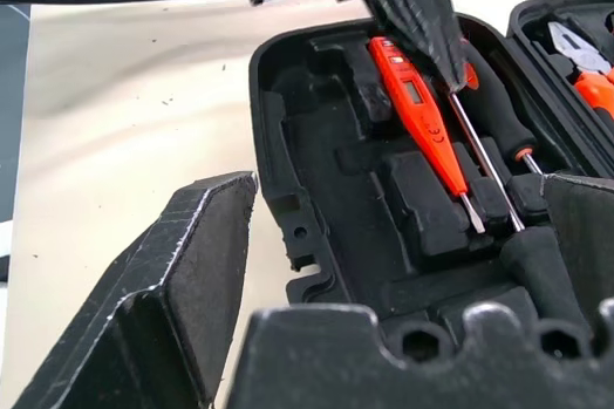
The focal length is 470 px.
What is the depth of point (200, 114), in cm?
24.2
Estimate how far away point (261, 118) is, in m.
0.209
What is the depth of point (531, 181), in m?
0.204
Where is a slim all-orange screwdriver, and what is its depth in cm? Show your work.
Pixel: (423, 122)
Endpoints: (415, 141), (445, 126)
Span in the image = √((445 − 415)² + (141 − 126)²) = 34 px
Actual span ≈ 1.6 cm
Distance from the camera = focal length × actual span / span in the image = 470 × 1.6 / 34 = 22.1 cm
